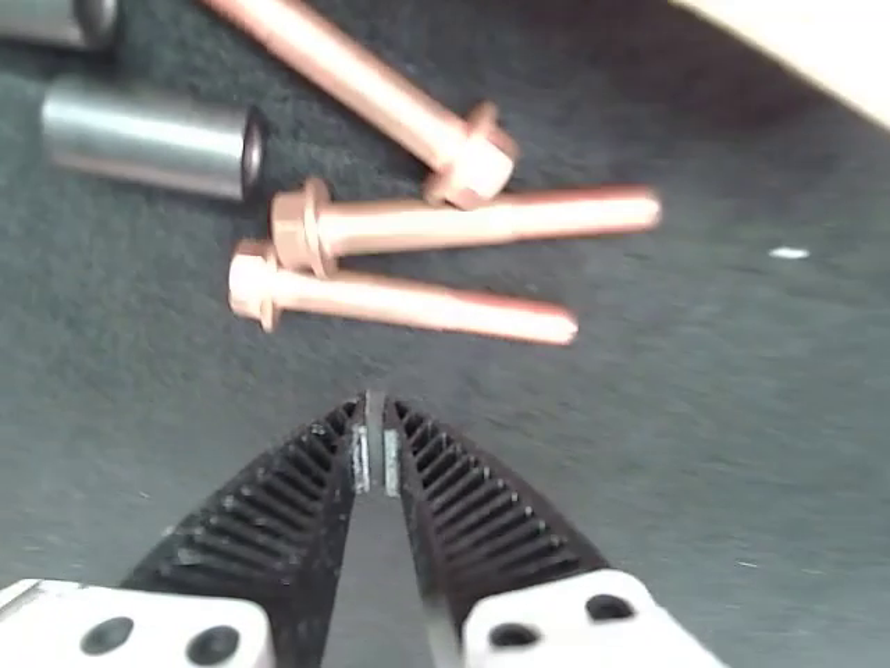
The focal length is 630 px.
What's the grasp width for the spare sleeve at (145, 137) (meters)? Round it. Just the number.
0.02
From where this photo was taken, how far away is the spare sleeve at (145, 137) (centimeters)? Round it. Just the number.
12
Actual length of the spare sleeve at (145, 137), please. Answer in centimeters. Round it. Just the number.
4
